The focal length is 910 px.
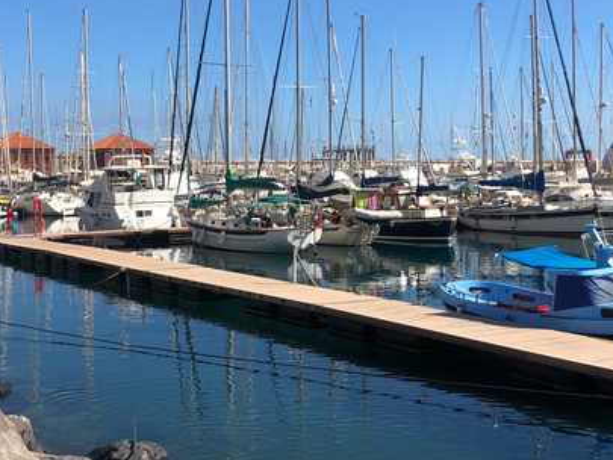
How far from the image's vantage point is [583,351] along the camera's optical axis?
666 inches

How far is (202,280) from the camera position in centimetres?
2770

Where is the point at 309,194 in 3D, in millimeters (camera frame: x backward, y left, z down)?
(-51975, -166, -2021)

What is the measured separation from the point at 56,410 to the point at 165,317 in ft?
32.7

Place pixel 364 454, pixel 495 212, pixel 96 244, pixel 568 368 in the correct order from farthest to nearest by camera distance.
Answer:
pixel 495 212, pixel 96 244, pixel 568 368, pixel 364 454

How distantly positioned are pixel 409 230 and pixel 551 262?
2730cm

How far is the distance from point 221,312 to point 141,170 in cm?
2512

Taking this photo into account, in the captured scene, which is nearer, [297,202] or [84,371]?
[84,371]

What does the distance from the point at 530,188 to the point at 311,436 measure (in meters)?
43.0

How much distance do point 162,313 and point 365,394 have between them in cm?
1067

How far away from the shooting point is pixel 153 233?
47.7 meters

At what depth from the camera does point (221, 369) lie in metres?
19.6

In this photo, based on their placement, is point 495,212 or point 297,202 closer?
point 297,202

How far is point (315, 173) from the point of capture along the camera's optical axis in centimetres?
6026

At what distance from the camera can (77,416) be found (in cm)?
1566

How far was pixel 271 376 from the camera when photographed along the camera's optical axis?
18.9 metres

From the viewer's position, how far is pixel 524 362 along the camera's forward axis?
57.0 ft

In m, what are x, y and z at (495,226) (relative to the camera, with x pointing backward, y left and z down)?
(-54.03, -11.19, -0.21)

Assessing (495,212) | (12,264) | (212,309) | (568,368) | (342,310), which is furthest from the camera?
(495,212)

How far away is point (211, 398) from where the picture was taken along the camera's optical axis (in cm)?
1722

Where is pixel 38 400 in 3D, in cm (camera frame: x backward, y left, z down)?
(-1678, 501, 318)

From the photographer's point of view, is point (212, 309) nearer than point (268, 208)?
Yes

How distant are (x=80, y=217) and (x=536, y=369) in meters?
38.3
